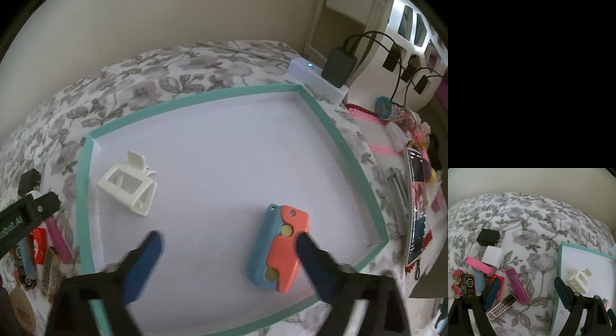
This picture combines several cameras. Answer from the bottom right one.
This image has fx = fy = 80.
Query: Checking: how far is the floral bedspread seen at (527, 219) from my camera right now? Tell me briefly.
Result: The floral bedspread seen at (527, 219) appears at a camera distance of 9.4 inches.
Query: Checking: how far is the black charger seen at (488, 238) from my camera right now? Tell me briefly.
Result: The black charger seen at (488, 238) appears at a camera distance of 6.7 inches.
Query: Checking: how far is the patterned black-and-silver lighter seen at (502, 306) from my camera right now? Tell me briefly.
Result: The patterned black-and-silver lighter seen at (502, 306) appears at a camera distance of 4.6 inches.
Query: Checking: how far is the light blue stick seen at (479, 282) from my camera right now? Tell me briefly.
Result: The light blue stick seen at (479, 282) appears at a camera distance of 4.6 inches.
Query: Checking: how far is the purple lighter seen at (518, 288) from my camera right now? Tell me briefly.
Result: The purple lighter seen at (518, 288) appears at a camera distance of 5.6 inches.
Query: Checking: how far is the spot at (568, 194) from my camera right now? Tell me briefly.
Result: The spot at (568, 194) appears at a camera distance of 12.1 inches.
